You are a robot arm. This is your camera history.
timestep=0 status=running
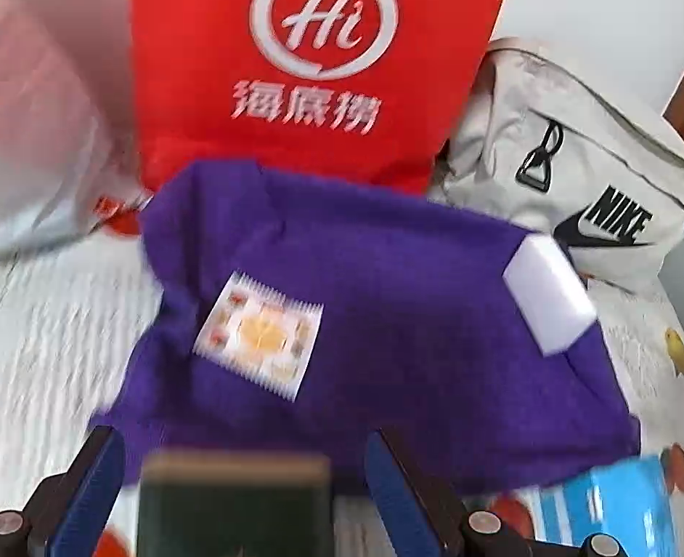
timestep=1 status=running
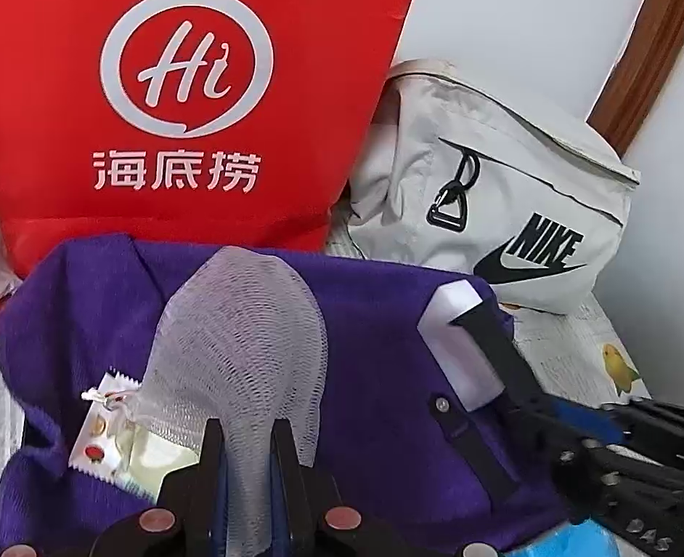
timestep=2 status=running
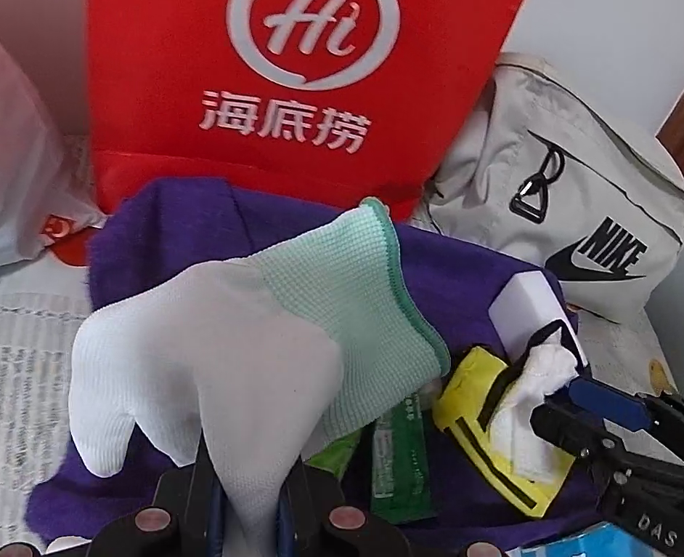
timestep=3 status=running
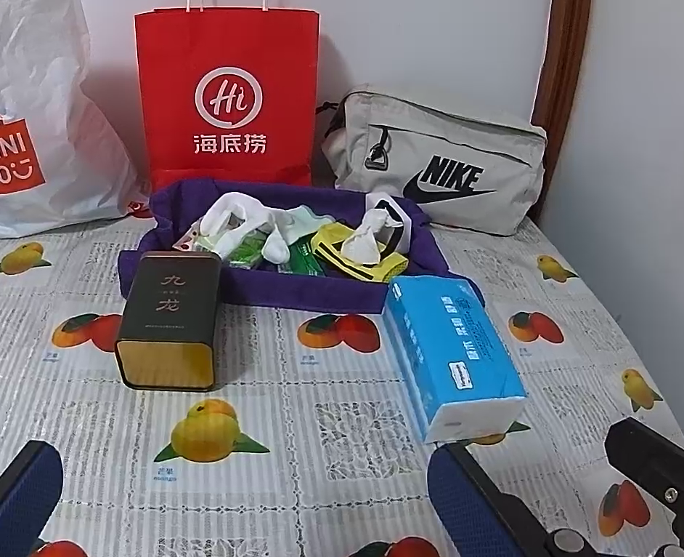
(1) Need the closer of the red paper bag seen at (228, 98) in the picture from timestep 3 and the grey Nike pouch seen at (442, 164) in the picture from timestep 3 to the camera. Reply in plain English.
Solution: The red paper bag is closer to the camera.
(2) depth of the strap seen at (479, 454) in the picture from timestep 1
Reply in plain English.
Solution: It's about 0.287m away.
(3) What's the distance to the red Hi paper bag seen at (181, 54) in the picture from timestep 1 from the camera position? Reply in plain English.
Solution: It's roughly 0.186m from the lens.
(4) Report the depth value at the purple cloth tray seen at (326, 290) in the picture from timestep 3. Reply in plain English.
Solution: Approximately 0.455m.
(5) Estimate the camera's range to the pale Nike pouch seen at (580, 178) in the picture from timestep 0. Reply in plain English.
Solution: 0.356m, roughly.
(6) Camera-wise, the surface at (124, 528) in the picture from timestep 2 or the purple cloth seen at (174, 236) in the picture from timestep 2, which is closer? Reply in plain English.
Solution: The surface at (124, 528) in the picture from timestep 2 is nearer the lens.
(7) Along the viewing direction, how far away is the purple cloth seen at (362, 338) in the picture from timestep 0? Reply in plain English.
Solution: Roughly 0.287m from the viewpoint.
